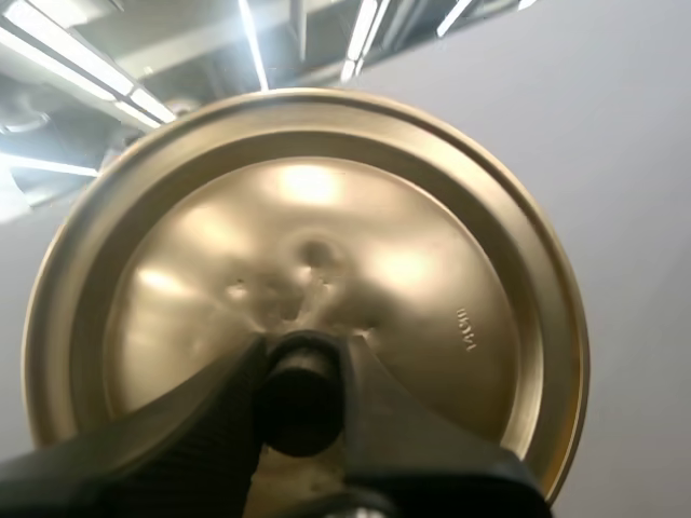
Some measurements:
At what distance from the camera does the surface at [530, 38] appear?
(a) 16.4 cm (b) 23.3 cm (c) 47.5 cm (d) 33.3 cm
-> c
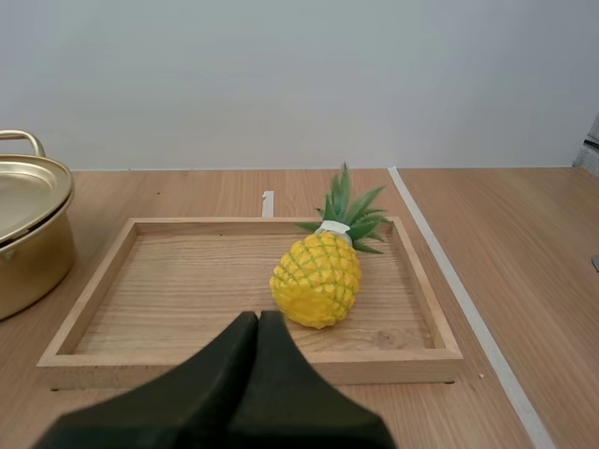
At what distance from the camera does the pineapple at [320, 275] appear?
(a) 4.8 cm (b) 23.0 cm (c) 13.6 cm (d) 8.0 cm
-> b
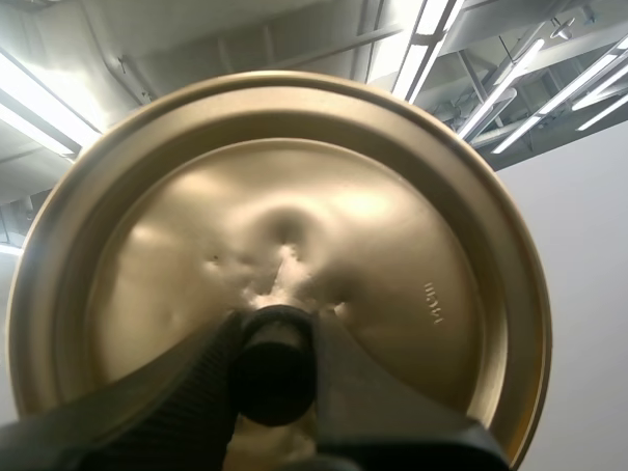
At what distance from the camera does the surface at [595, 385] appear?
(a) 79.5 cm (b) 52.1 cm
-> b
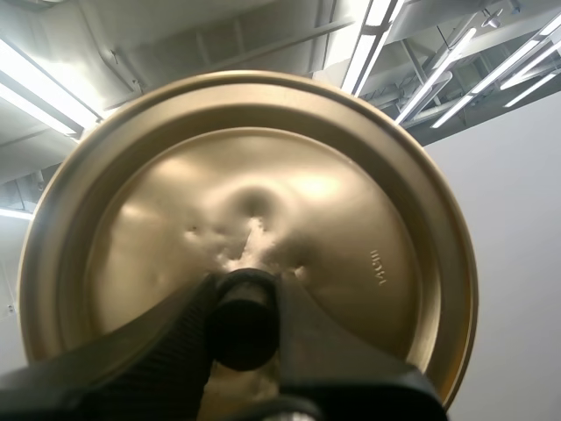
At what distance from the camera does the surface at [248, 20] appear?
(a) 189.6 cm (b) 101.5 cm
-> a
